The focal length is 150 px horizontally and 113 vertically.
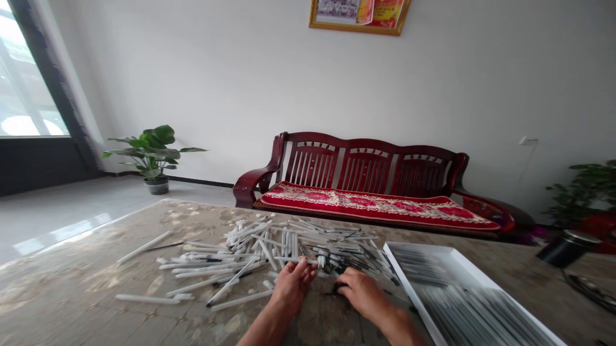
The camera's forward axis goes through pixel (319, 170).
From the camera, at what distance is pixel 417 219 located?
0.989 m

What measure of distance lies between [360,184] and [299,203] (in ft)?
2.297

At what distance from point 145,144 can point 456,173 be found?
2.709m

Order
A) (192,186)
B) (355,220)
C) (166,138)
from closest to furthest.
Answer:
(355,220)
(166,138)
(192,186)

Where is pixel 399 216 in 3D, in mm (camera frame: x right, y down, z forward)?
(517, 397, 984)

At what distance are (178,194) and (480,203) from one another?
2730 mm

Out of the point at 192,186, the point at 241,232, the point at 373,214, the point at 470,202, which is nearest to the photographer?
the point at 241,232

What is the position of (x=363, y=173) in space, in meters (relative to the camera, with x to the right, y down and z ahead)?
(0.408, 0.031, 1.412)

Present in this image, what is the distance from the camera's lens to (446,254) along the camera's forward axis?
50.8cm

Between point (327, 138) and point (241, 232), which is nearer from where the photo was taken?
point (241, 232)

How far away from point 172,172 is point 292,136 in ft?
4.351

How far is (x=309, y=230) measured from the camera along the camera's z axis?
1.865ft

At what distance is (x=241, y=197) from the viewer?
922mm

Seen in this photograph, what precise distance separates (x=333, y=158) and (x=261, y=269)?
45.27 inches

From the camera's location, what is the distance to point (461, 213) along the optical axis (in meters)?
1.164

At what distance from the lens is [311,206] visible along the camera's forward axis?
96.5 centimetres

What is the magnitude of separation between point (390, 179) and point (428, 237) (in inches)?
34.84

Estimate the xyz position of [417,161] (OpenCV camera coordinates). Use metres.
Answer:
(0.910, -0.117, 1.408)

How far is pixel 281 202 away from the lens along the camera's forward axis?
0.970m

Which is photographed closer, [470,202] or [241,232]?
[241,232]

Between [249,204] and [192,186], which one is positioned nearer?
[249,204]

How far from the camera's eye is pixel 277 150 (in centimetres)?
134.6

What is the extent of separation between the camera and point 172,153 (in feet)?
3.972
